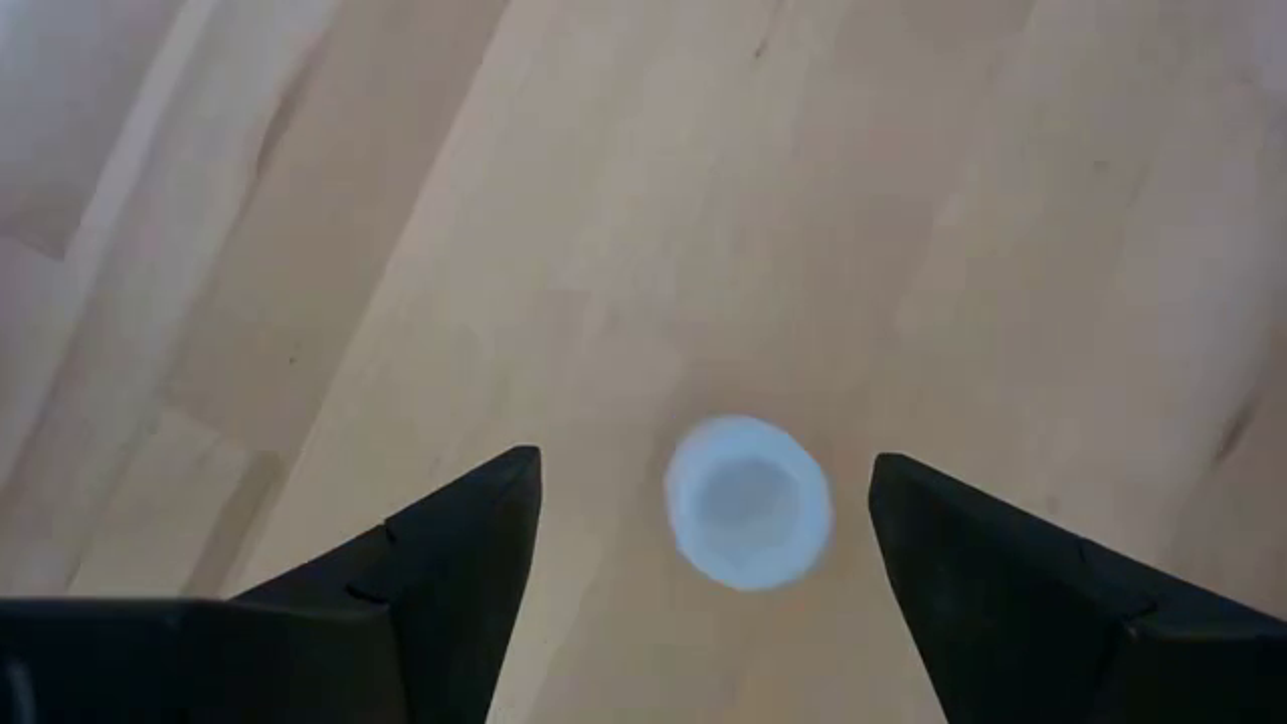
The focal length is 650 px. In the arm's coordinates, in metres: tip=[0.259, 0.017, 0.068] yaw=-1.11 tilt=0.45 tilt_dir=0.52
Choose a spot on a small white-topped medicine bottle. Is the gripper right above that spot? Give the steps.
Small white-topped medicine bottle: at (749, 503)
Going straight down, the gripper lands at: (695, 463)
Error right in the picture ≈ 0.015 m
Error up in the picture ≈ -0.011 m
Picture right, in the arm's axes = (cos(yaw), sin(yaw)) = (cos(-1.11), sin(-1.11)) = (0.445, -0.896)
Picture up, in the arm's axes = (-sin(yaw), cos(yaw)) = (0.896, 0.445)
Move = error right × picture right + error up × picture up = 0.015 × (0.445, -0.896) + (-0.011) × (0.896, 0.445) = (-0.003, -0.018) m
New position = tip + move = (0.259, 0.017) + (-0.003, -0.018) = (0.256, -0.001) m
Length of the move = √((-0.003)² + (-0.018)²) = 0.018 m
Lined up (within 0.02 m)? 0.018 < 0.02, so yes
